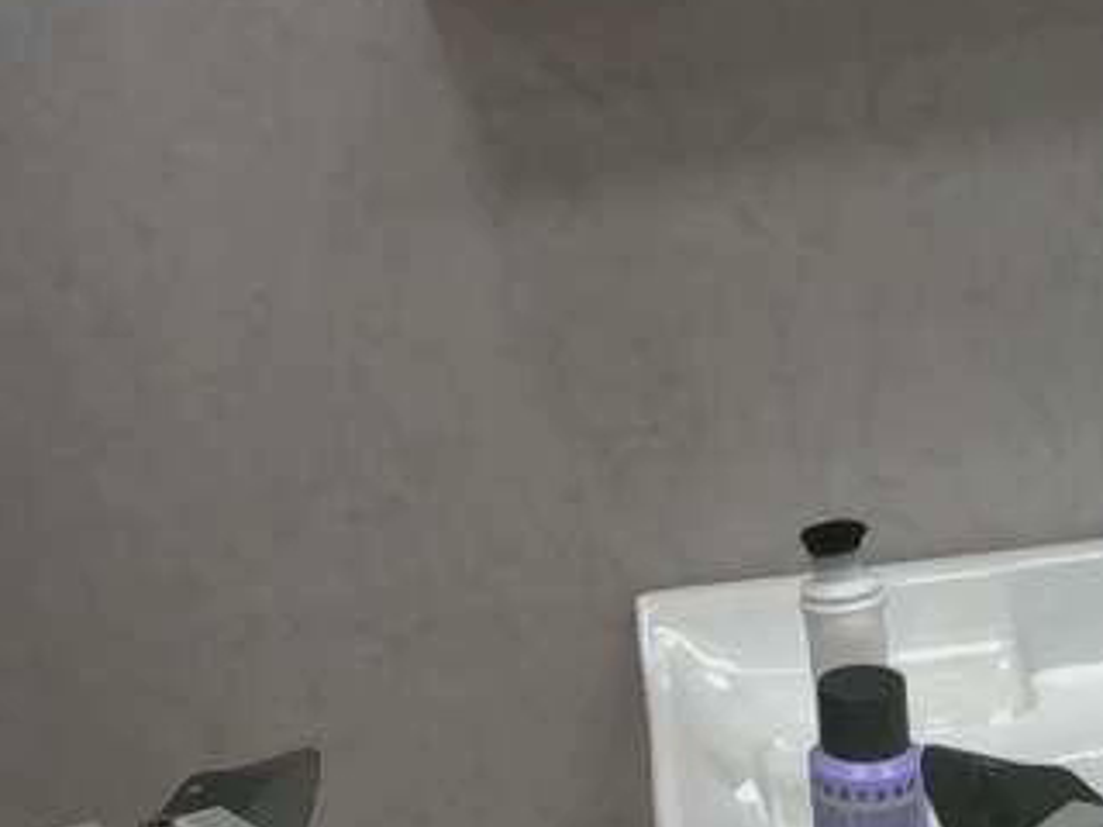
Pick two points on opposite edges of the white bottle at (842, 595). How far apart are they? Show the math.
Physical size ≈ 4.0 cm
Endpoints: (800, 602), (885, 589)
Size in pixels = √((885 - 800)² + (602 - 589)²) = 86 px
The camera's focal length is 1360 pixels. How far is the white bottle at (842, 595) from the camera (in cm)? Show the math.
Depth = focal length × physical size / size in pixels = 1360 × 4.0 / 86 = 63.3 cm
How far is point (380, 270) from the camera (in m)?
0.778
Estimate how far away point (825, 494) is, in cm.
80.2
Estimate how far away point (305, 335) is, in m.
0.789
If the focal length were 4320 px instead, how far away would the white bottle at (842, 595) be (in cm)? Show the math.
Depth = focal length × physical size / size in pixels = 4320 × 4.0 / 86 = 200.9 cm
